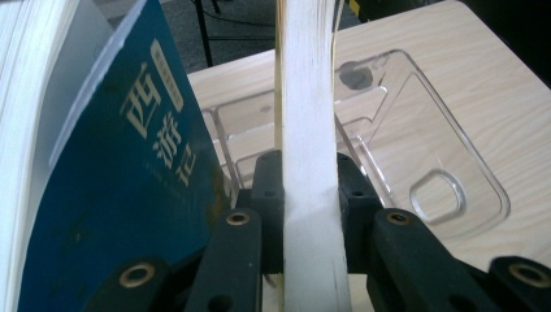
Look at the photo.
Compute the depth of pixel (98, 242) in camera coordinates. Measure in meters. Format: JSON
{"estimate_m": 0.083}
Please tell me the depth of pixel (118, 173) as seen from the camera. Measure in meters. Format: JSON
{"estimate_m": 0.089}
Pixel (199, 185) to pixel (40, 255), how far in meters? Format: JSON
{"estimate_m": 0.130}
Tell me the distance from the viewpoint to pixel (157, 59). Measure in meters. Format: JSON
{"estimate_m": 0.123}
